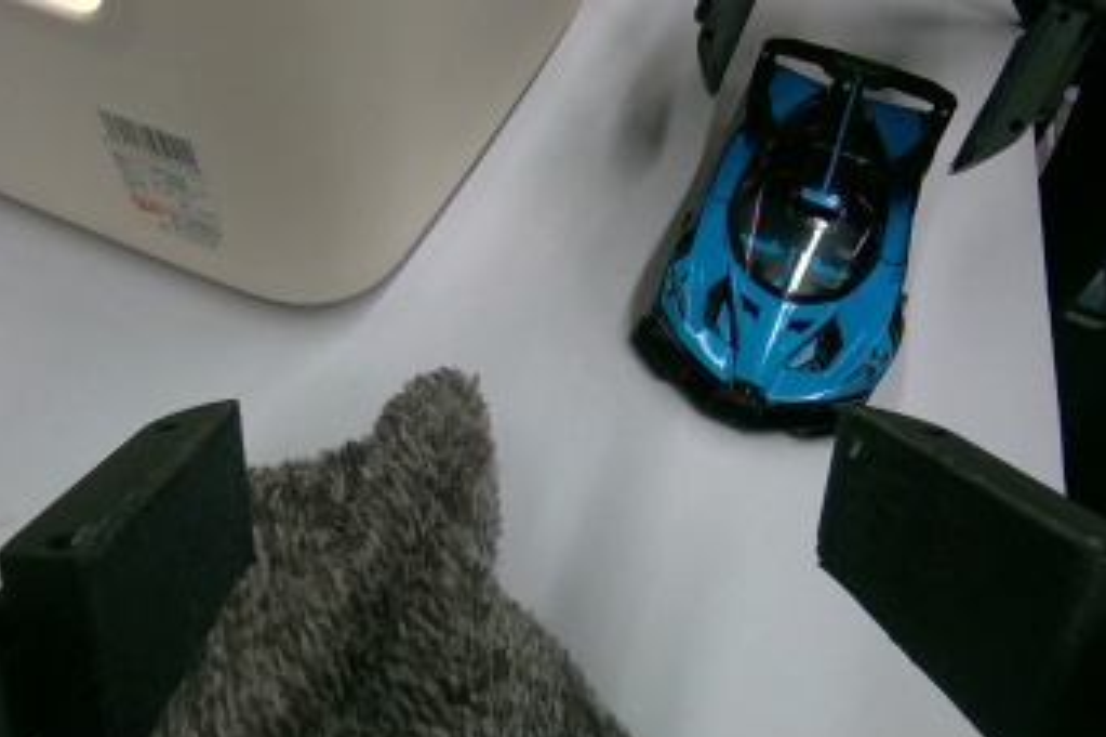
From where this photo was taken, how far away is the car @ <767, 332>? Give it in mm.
Maybe 193 mm.
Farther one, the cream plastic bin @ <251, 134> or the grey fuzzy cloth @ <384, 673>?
My answer is the cream plastic bin.
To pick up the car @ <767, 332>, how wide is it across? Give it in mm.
About 62 mm, judging by the image.
